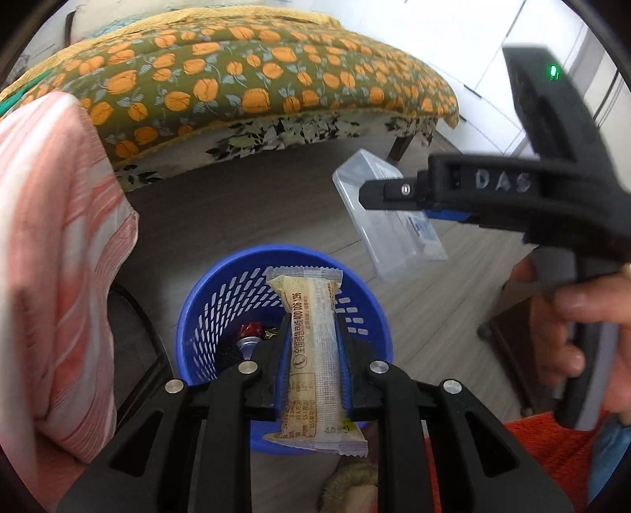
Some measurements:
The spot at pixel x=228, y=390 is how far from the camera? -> 66 mm
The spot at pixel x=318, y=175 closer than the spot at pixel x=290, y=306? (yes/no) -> No
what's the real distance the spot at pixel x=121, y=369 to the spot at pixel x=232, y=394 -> 517 mm
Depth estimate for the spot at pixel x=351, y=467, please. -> 316 mm
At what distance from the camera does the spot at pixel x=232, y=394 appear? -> 64 mm
